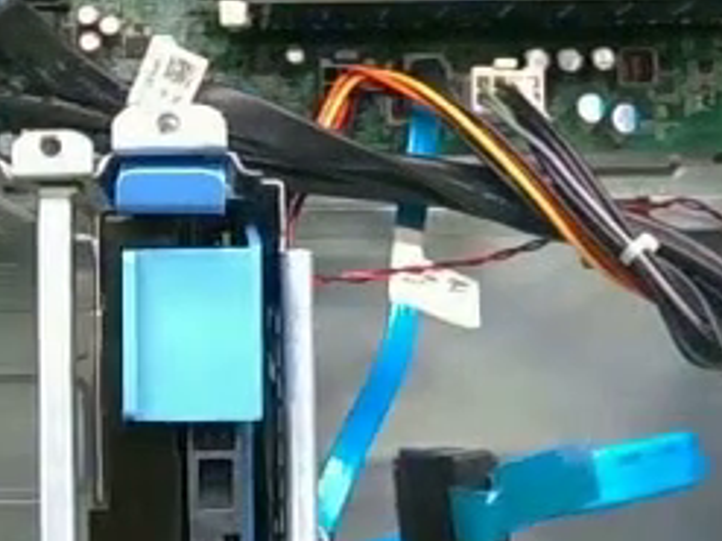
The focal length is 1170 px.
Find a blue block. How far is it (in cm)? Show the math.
Pixel: (191, 302)
Edge pixels: (192, 250), (192, 422)
Span in pixels = 422 − 250 = 172 px
Real span ≈ 2.6 cm
Distance = focal length × real span ÷ span in pixels = 1170 × 2.6 ÷ 172 = 17.7 cm
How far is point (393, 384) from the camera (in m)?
0.263
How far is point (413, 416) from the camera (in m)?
0.332
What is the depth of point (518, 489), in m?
0.220
